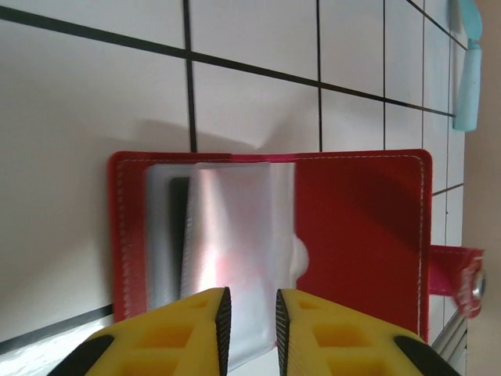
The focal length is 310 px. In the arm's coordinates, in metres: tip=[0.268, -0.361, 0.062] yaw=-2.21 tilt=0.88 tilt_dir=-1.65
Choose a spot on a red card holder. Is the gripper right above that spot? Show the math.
Red card holder: pixel (364, 203)
Spot straight below the gripper: (172, 270)
Offset right in the picture ≈ 0.074 m
Offset up in the picture ≈ 0.025 m
Picture right, in the arm's axes = (cos(yaw), sin(yaw)) = (cos(-2.21), sin(-2.21)) = (-0.597, -0.803)
Picture up, in the arm's axes = (-sin(yaw), cos(yaw)) = (0.803, -0.597)
Move = offset right · picture right + offset up · picture up = 0.074 · (-0.597, -0.803) + 0.025 · (0.803, -0.597) = (-0.024, -0.074) m
New position = tip + move = (0.268, -0.361) + (-0.024, -0.074) = (0.244, -0.435) m
Length of the move = √((-0.024)² + (-0.074)²) = 0.078 m
Lined up (within 0.02 m)? 0.078 ≥ 0.02, so no
